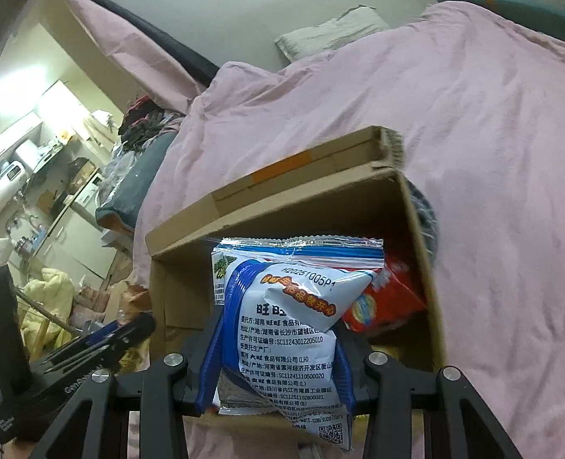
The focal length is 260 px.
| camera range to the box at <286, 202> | 20.6cm |
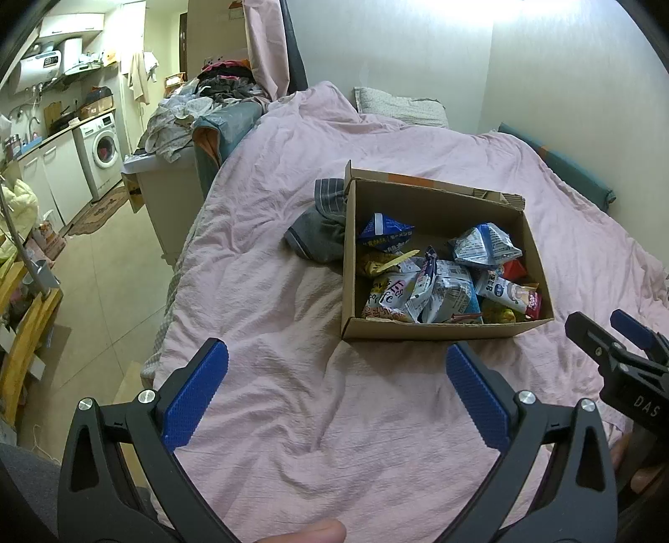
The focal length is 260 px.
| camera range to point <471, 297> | 27.8cm |
